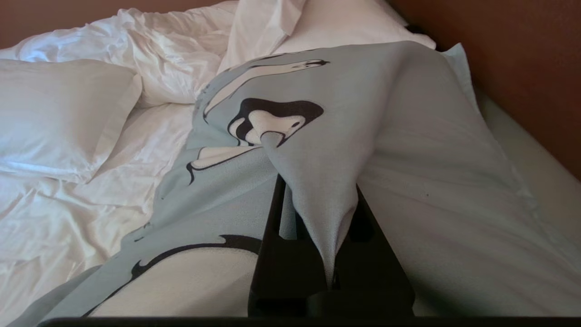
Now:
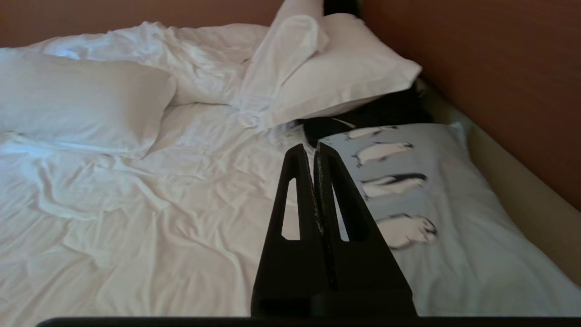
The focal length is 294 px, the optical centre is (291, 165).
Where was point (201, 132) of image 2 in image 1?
[164, 144]
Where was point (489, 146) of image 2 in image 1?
[546, 165]
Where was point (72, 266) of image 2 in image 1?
out of view
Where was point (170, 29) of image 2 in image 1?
[143, 16]
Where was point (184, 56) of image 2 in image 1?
[151, 49]
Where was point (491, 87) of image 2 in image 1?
[554, 73]
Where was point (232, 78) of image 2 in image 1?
[203, 72]
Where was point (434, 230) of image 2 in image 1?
out of view
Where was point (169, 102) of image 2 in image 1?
[134, 105]
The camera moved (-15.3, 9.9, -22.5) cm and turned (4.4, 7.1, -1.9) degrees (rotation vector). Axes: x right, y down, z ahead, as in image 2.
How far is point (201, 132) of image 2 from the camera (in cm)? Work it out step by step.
Match in image 1: (164, 144)
Lens distortion: small
Corrected for the turn = (164, 144) rotated by (-4.4, -7.1, 1.9) degrees = (119, 161)
Parallax in x = 119 - 201 = -82 px
Pixels from centre = 119 - 291 = -172 px
Depth = (focal length * move right - pixels from centre * move ahead) / parallax = (294 * (-15.3) - (-172) * (-22.5)) / (-82) = (-4498.2 - 3870) / (-82) = -8368.2 / (-82) = 102.1 cm
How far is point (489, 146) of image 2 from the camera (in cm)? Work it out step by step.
Match in image 1: (546, 165)
Lens distortion: small
Corrected for the turn = (546, 165) rotated by (-4.4, -7.1, 1.9) degrees = (488, 194)
Parallax in y = 194 - 146 = 48 px
Pixels from centre = 194 - 165 = 29 px
Depth = (focal length * move down - pixels from centre * move ahead) / parallax = (294 * 9.9 - 29 * (-22.5)) / 48 = (2910.6 - (-652.5)) / 48 = 3563.1 / 48 = 74.2 cm
